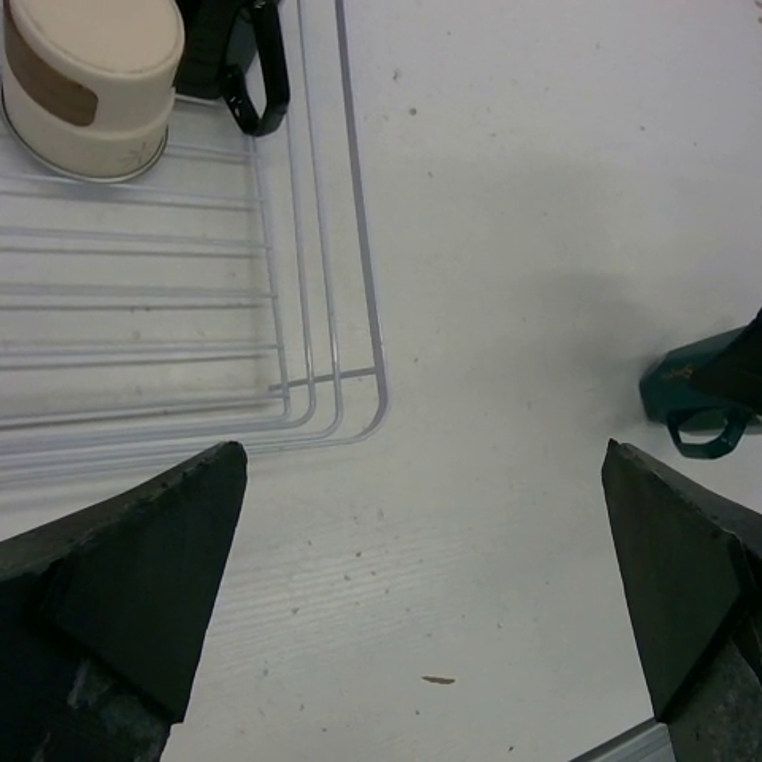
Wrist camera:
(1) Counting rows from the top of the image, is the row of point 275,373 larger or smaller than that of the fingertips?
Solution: Smaller.
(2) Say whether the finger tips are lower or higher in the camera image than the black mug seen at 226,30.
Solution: Lower.
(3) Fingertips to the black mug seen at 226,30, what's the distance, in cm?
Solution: 28.9 centimeters.
